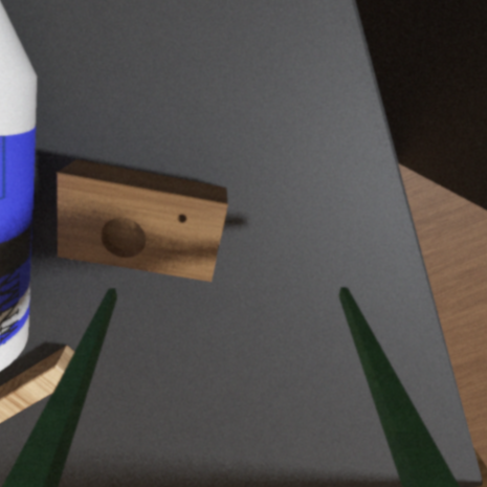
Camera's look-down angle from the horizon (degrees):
64 deg
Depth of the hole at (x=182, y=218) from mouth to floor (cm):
0.5 centimetres
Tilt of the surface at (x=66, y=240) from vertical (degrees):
90 deg
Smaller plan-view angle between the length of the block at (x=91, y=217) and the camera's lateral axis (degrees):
13 deg
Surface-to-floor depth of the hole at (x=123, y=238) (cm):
0.8 centimetres
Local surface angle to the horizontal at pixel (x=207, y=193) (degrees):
90 deg
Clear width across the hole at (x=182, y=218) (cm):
0.4 centimetres
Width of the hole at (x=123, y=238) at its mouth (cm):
2.1 centimetres
